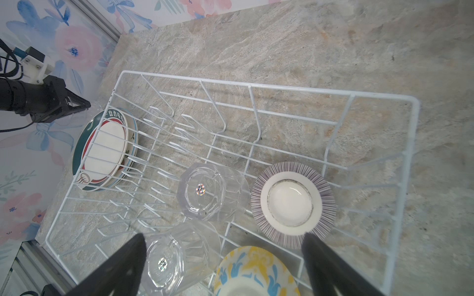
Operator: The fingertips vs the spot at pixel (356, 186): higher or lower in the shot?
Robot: Lower
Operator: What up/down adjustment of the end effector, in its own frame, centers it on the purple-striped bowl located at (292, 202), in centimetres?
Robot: 4.9 cm down
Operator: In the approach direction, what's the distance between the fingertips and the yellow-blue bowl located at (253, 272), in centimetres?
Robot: 5.6 cm
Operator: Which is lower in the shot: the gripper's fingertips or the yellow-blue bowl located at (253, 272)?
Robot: The yellow-blue bowl located at (253, 272)
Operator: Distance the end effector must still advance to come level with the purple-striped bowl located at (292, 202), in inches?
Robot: 3.1 in
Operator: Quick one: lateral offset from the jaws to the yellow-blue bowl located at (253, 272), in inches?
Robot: 1.5 in to the right
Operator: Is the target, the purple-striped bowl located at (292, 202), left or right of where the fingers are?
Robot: Right
